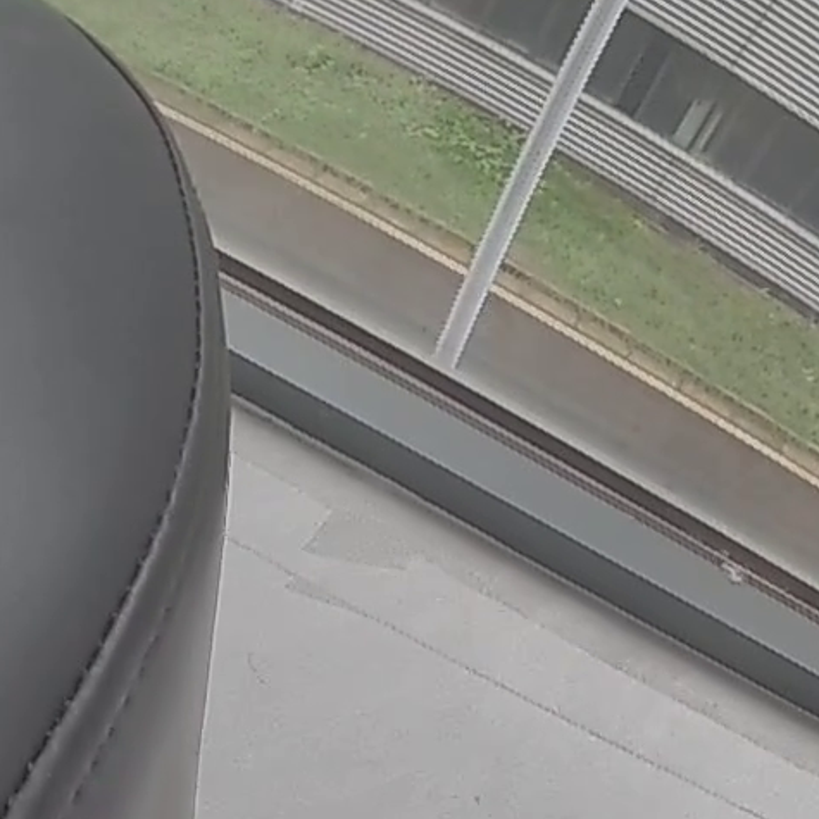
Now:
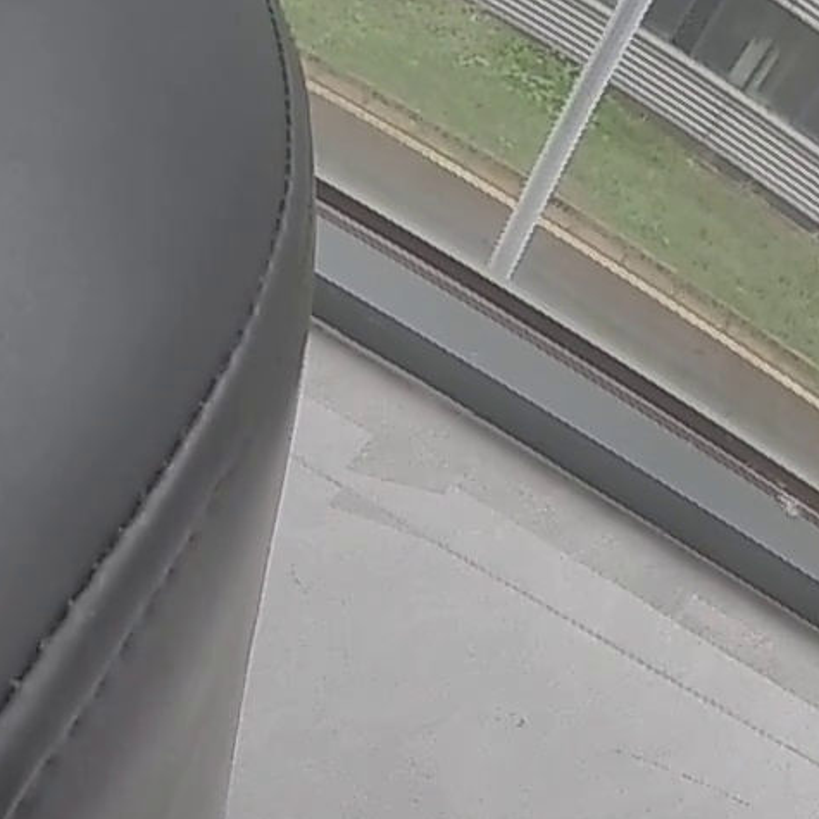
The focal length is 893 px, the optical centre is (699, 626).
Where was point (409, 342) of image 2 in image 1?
[355, 431]
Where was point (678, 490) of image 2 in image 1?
[622, 564]
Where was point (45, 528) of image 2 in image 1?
[7, 706]
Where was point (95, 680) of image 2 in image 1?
out of view
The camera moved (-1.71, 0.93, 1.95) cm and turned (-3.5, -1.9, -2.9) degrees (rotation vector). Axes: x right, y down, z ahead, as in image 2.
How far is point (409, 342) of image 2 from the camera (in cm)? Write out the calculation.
Match in image 1: (355, 431)
Lens distortion: too large to triangulate
Depth by eye ≈ 61.6 cm
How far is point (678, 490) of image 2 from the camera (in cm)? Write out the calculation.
Match in image 1: (622, 564)
Lens distortion: small
Without the rotation = (622, 564) rotated by (3.5, 1.9, 2.9) degrees = (656, 506)
Parallax in x = 656 - 678 = -22 px
Pixels from centre = 656 - 699 = -43 px
Depth = (focal length × move right - pixels from centre × move ahead) / parallax = (893 × (-1.71) - (-43) × 1.95) / (-22) = (-1527.03 - (-83.85)) / (-22) = -1443.18 / (-22) = 65.6 cm
